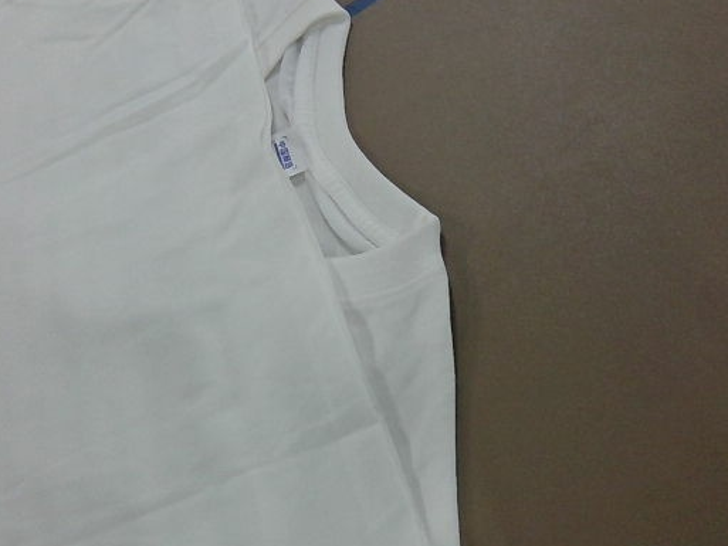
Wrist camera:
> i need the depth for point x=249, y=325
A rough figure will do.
32 centimeters.
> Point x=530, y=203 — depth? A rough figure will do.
28 centimeters.
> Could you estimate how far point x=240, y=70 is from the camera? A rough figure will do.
38 centimeters.
